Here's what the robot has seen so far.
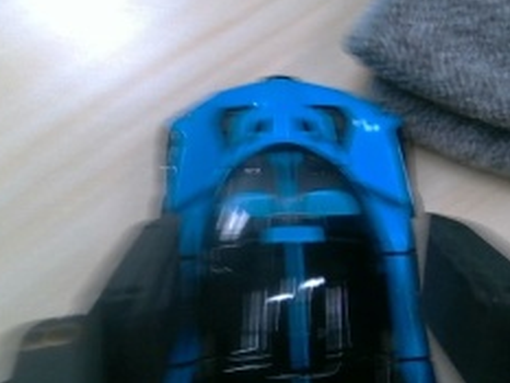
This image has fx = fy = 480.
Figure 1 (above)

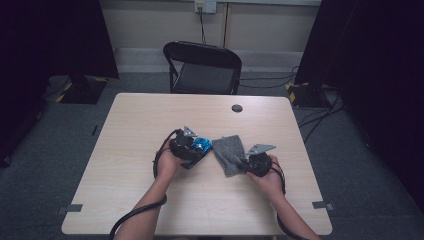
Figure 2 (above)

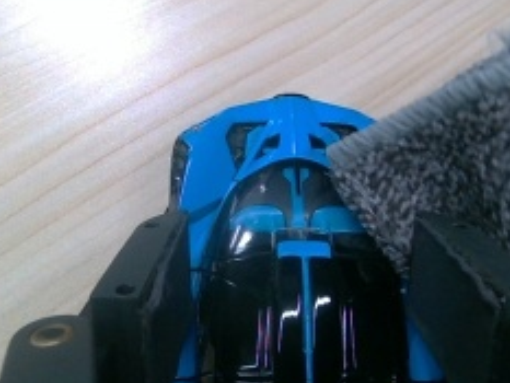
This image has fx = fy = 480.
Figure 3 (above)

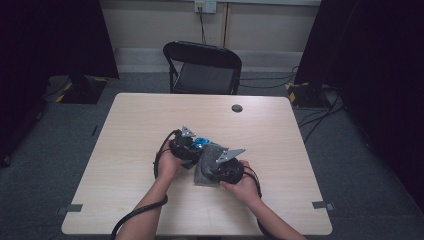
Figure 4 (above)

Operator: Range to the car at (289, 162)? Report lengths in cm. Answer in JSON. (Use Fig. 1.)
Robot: {"result_cm": 11.0}
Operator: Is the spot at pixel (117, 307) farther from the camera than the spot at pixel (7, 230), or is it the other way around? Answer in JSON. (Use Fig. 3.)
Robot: {"result": "spot at pixel (7, 230)"}
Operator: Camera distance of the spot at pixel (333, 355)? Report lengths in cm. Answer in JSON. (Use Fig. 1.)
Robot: {"result_cm": 7.9}
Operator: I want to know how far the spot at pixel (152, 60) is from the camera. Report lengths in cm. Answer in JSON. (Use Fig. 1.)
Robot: {"result_cm": 17.5}
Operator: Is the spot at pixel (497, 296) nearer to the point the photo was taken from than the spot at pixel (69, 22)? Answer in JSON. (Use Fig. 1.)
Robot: {"result": true}
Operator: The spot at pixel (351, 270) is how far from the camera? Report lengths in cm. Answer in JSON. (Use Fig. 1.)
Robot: {"result_cm": 8.7}
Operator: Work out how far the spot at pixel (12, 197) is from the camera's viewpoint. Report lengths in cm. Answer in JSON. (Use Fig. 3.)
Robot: {"result_cm": 14.6}
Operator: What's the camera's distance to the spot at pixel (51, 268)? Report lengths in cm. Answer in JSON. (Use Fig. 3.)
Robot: {"result_cm": 13.5}
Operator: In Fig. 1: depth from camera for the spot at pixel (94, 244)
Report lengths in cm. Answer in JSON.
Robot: {"result_cm": 14.0}
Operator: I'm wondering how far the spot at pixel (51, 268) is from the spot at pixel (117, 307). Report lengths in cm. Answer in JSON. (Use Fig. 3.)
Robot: {"result_cm": 7.7}
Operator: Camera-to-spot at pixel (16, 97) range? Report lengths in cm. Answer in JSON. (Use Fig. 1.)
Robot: {"result_cm": 16.6}
